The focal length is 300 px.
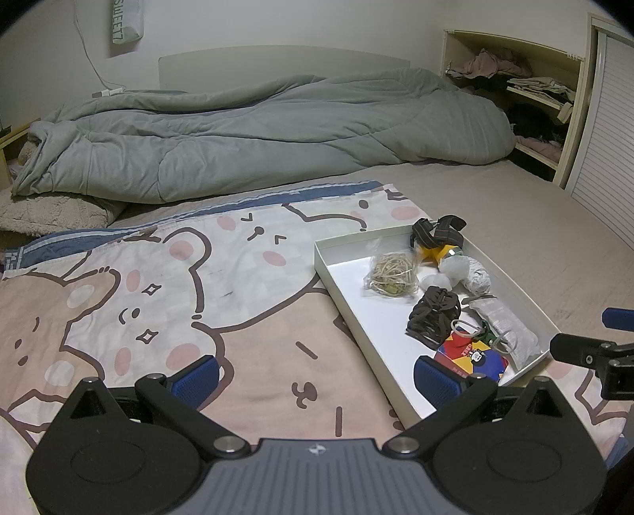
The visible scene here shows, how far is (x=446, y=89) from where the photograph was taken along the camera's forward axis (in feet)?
3.50

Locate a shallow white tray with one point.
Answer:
[341, 293]

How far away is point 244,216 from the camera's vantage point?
554mm

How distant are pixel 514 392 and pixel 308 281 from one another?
0.40 m

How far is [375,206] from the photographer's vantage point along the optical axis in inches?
25.05

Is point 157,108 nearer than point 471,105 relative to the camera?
Yes

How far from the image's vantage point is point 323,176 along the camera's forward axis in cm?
78.0

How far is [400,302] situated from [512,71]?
4.899ft

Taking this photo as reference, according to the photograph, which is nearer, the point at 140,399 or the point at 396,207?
the point at 140,399

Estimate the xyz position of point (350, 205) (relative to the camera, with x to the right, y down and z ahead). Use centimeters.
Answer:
(7.6, -18.6, 63.1)

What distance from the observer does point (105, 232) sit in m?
0.53

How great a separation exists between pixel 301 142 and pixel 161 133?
15.68 inches

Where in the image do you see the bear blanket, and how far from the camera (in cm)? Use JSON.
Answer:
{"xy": [159, 301], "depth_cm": 41.9}

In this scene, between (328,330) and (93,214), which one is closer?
(328,330)

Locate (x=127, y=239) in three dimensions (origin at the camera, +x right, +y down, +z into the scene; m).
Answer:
(-0.375, -0.101, 0.499)

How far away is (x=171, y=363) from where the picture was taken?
0.34 meters

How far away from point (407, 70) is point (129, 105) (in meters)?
1.11

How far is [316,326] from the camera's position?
1.294ft

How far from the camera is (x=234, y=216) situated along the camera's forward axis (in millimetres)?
548
